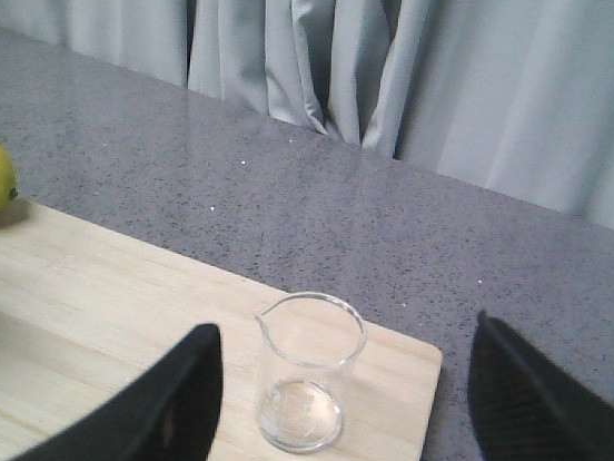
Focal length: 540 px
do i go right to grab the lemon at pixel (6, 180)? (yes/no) No
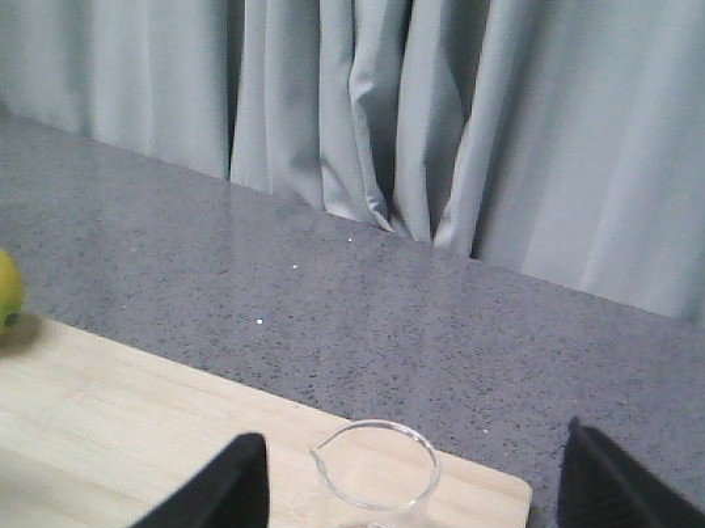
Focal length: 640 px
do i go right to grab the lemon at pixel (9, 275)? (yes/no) No
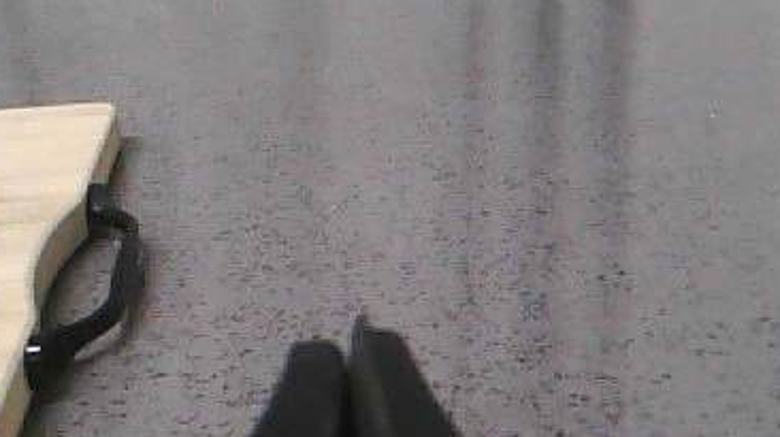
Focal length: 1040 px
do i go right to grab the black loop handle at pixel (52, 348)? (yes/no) No
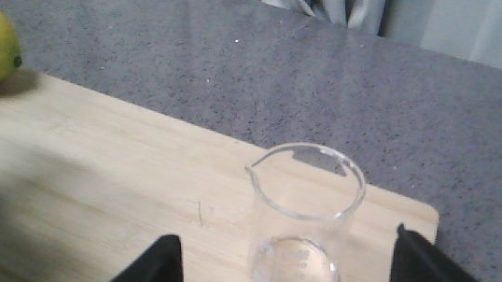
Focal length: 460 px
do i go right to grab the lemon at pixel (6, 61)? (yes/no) No
